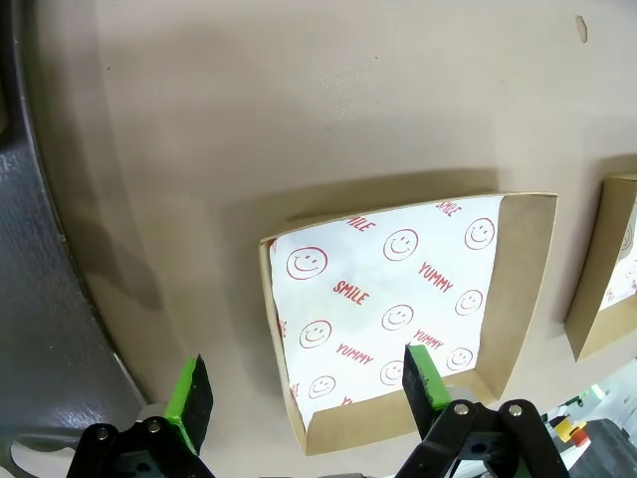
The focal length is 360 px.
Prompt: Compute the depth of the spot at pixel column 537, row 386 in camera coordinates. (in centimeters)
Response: It's roughly 27.1 cm from the lens.

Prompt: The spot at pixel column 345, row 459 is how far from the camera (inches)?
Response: 10.0 in or so.

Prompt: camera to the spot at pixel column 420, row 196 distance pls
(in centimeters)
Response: Maybe 16.3 cm.

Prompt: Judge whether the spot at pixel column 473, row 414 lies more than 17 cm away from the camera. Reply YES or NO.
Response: NO

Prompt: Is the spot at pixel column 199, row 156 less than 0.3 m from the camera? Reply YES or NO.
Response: YES

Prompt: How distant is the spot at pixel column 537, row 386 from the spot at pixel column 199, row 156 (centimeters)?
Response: The distance is about 33.2 cm.

